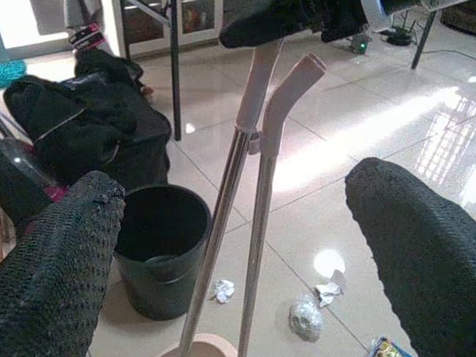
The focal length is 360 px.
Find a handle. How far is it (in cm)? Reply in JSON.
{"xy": [308, 71], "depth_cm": 32.1}
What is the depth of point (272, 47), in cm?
30.3
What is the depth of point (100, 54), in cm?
143.7
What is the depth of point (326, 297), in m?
0.94
